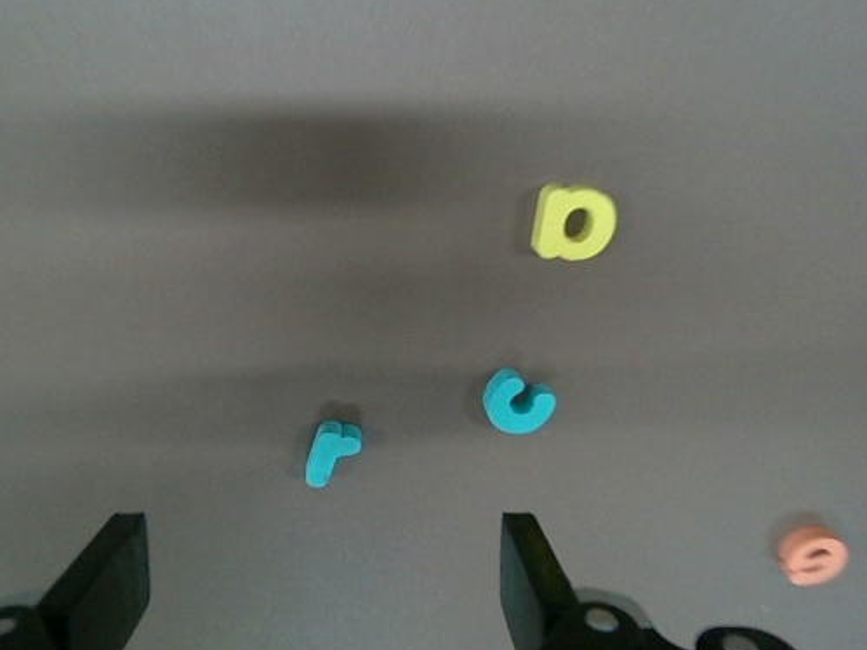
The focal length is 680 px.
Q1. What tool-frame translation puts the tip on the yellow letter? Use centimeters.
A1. Right by 7.3 cm, up by 8.2 cm and forward by 6.2 cm.

